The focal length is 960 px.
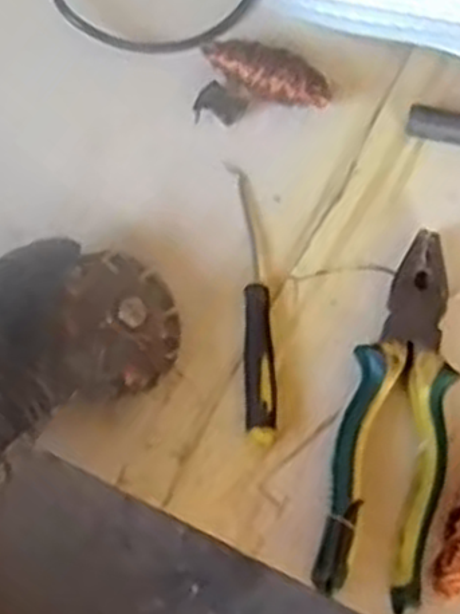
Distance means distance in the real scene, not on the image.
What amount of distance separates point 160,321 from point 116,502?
1.469 ft

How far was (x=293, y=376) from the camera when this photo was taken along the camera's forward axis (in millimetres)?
524

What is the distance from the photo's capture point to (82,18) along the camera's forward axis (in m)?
0.589

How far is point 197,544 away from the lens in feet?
2.972

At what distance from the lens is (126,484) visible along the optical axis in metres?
0.500

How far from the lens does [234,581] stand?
90.1 centimetres

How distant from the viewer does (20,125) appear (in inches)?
22.80

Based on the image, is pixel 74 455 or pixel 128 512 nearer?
pixel 74 455

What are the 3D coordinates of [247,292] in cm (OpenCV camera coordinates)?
(0.9, -0.8, 53.1)

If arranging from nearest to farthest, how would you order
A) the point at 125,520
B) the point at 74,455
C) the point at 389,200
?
the point at 74,455, the point at 389,200, the point at 125,520

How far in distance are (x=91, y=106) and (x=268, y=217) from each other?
0.131m

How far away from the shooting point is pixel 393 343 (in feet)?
1.681

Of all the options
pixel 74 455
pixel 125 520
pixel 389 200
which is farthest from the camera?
pixel 125 520

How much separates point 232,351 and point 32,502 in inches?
18.52

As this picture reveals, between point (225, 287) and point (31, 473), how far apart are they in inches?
18.46

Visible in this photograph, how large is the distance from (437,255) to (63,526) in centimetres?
52.3

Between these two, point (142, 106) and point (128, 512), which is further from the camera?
point (128, 512)

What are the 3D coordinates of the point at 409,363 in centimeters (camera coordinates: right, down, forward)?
(9.2, 2.9, 50.8)

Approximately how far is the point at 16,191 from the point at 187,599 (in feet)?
1.521

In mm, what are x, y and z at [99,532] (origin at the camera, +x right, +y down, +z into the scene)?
(-122, 210, 912)

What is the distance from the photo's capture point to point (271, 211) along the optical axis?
1.824 ft

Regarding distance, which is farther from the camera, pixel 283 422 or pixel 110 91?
pixel 110 91

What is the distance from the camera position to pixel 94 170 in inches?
22.28
